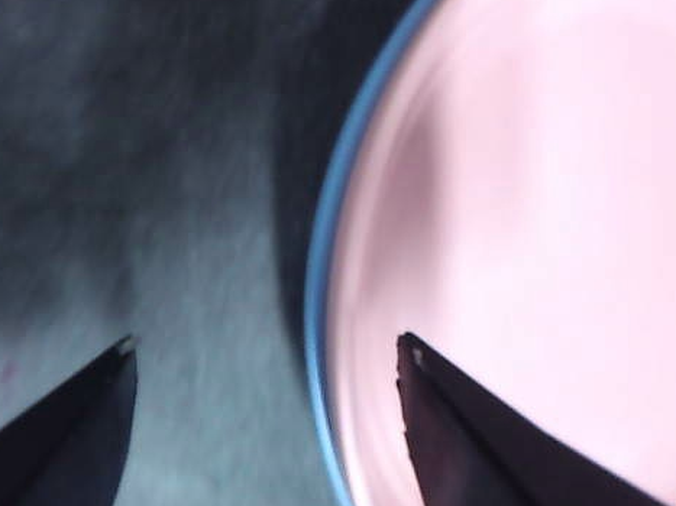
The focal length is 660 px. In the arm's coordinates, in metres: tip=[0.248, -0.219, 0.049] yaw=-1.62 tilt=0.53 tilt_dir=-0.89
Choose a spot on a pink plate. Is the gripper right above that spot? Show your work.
Pink plate: at (533, 208)
Going straight down, the gripper lands at: (224, 327)
Error right in the image: about 0.082 m
Error up in the image: about 0.025 m
Image right, in the arm's axes = (cos(yaw), sin(yaw)) = (cos(-1.62), sin(-1.62)) = (-0.049, -0.999)
Image up, in the arm's axes = (-sin(yaw), cos(yaw)) = (0.999, -0.049)
Move = error right * image right + error up * image up = 0.082 * (-0.049, -0.999) + 0.025 * (0.999, -0.049) = (0.021, -0.083) m
New position = tip + move = (0.248, -0.219) + (0.021, -0.083) = (0.269, -0.302) m
Distance to move = sqrt(0.021^2 + (-0.083)^2) = 0.086 m
Lined up (within 0.02 m)? 0.086 >= 0.02, so no
